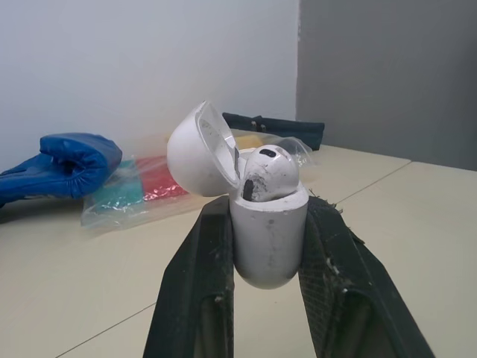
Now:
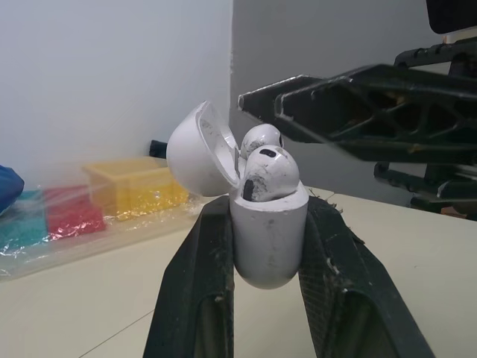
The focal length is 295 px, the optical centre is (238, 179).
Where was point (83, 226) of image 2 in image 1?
[173, 188]
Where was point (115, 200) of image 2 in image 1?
hidden
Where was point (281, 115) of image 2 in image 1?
moved
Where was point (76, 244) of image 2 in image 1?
[168, 203]
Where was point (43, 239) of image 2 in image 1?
[143, 197]
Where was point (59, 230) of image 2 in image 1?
[155, 190]
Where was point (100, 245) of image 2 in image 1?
[187, 204]
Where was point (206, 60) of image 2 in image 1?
[273, 29]
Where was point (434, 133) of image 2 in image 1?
moved
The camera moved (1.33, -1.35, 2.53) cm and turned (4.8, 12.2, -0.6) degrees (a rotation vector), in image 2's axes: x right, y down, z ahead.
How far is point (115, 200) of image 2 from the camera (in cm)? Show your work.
Same point in image 1: hidden, so can't triangulate
Estimated depth ≈ 44.3 cm
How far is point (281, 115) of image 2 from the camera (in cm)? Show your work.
Same point in image 1: it moved, so can't triangulate
Estimated depth ≈ 8.6 cm
